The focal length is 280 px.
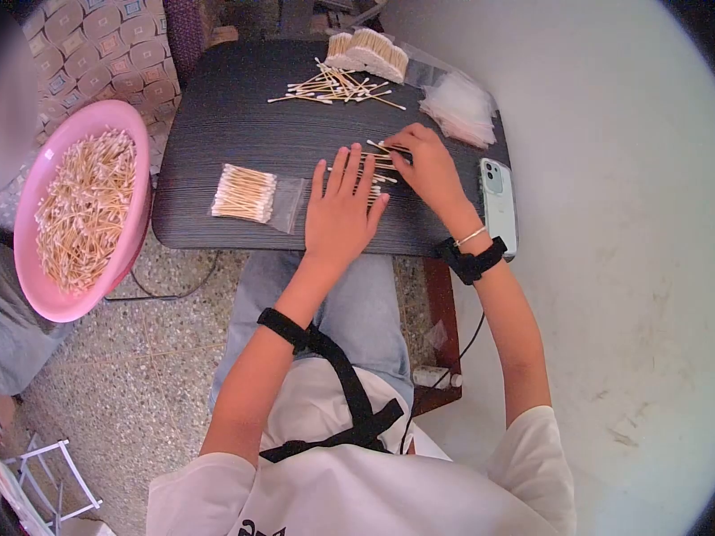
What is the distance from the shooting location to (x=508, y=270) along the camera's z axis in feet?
0.987

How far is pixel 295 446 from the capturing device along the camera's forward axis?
0.303 meters

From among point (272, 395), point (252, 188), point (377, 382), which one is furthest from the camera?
point (377, 382)

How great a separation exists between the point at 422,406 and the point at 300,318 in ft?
2.010

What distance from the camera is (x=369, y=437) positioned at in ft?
1.046

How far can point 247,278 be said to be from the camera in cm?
49.7

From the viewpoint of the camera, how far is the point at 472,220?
1.004 ft

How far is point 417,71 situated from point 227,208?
405 mm

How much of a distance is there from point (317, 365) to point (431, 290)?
1.942ft

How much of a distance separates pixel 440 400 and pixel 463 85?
32.22 inches

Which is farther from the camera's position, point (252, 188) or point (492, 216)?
point (492, 216)

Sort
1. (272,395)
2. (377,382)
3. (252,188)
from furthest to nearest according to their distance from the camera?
(377,382) → (252,188) → (272,395)

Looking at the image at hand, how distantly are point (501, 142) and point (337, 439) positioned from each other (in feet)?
1.898

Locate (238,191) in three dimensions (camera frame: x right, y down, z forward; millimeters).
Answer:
(-144, -95, 304)

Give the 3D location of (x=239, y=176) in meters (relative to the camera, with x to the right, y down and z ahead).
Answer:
(-0.146, -0.117, 0.308)

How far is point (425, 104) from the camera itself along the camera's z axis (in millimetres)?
388

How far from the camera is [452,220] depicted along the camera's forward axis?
31.2 centimetres

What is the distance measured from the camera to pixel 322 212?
32.7 centimetres

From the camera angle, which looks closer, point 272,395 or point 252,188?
point 272,395

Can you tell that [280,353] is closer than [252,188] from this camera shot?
Yes

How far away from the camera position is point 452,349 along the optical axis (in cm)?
78.2

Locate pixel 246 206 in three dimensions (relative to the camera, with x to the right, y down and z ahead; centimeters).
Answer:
(-13.3, -7.5, 30.6)

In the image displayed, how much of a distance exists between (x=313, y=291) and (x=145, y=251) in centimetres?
75.0
